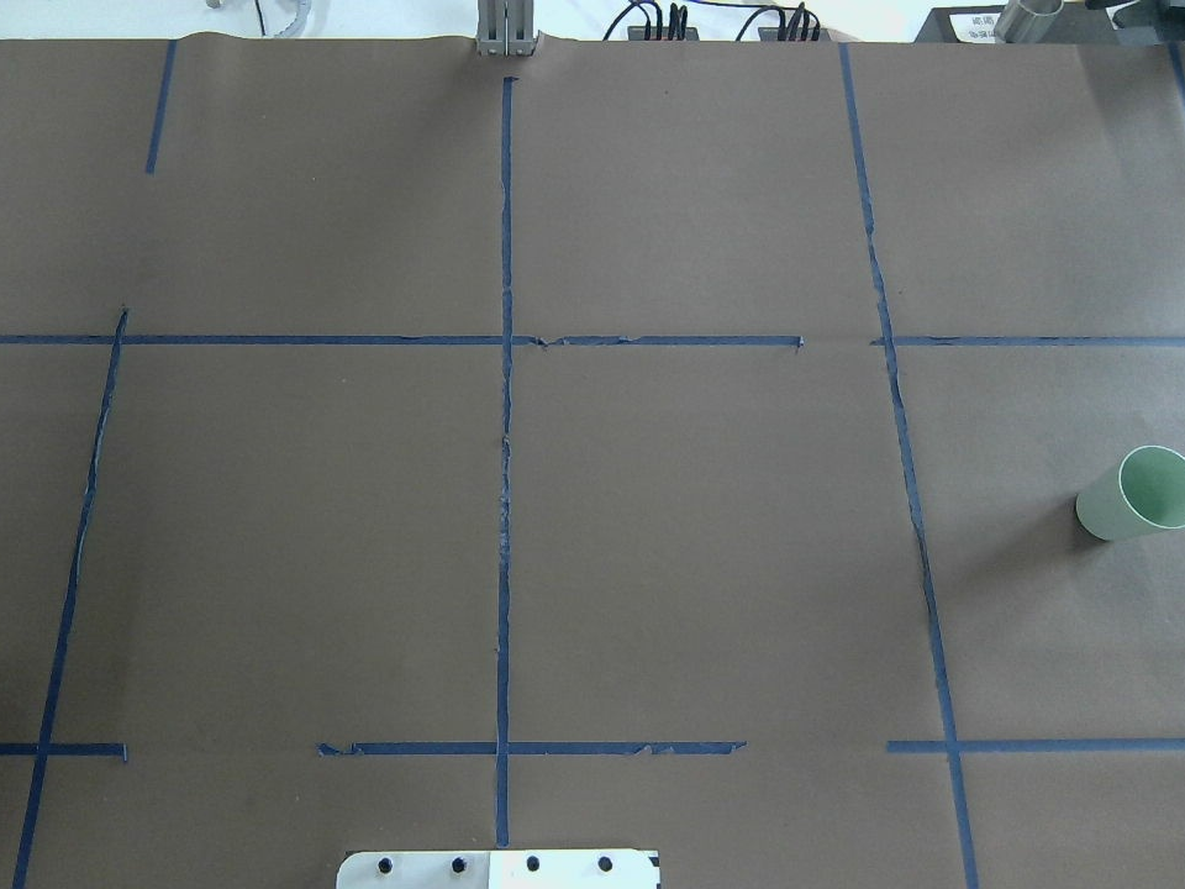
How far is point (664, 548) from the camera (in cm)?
81.9
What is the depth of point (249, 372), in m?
0.89
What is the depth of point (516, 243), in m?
0.94
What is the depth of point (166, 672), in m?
0.77
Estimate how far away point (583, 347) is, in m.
0.90
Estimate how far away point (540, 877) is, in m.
0.70
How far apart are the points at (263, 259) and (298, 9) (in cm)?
47.8
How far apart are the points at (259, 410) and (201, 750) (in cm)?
32.1
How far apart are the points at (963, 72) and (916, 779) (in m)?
0.80
